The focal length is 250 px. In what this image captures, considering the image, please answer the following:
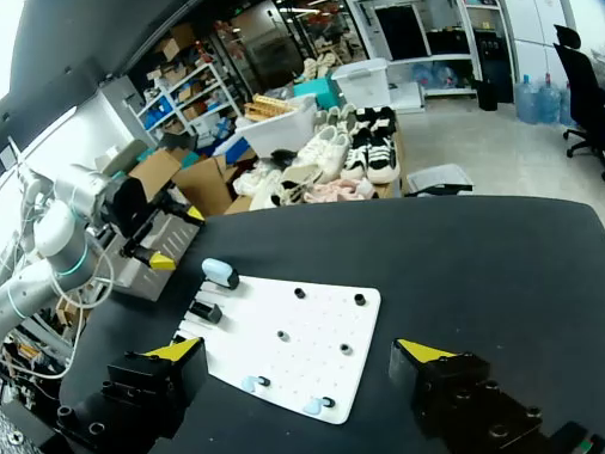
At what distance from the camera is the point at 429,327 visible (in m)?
0.23

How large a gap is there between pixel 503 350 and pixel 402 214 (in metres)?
0.24

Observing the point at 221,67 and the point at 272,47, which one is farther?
the point at 272,47

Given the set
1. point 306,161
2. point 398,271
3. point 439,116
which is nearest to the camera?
point 398,271

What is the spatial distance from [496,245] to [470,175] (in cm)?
151.0

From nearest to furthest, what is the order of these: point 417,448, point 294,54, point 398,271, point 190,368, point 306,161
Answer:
1. point 190,368
2. point 417,448
3. point 398,271
4. point 306,161
5. point 294,54

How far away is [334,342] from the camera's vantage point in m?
0.25

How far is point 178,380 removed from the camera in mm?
67

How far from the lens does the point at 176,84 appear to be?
3.21 m

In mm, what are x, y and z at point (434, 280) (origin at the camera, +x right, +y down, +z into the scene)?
(157, 60, 266)

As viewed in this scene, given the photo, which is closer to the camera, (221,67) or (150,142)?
(221,67)

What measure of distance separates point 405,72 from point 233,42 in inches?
94.67

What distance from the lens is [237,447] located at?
0.20 metres

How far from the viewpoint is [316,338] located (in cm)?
26.4

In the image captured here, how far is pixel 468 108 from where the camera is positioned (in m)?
2.10

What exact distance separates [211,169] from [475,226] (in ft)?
5.30

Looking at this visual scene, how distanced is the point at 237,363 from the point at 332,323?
0.13 metres

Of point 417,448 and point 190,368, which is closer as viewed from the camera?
point 190,368

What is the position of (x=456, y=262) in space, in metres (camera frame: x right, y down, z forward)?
(0.190, 0.040, 0.269)

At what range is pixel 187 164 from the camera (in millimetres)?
2892

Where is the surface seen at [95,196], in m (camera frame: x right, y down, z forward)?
(-0.353, -0.062, 0.323)

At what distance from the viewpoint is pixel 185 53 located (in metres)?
2.79

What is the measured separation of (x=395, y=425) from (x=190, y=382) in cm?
20.4
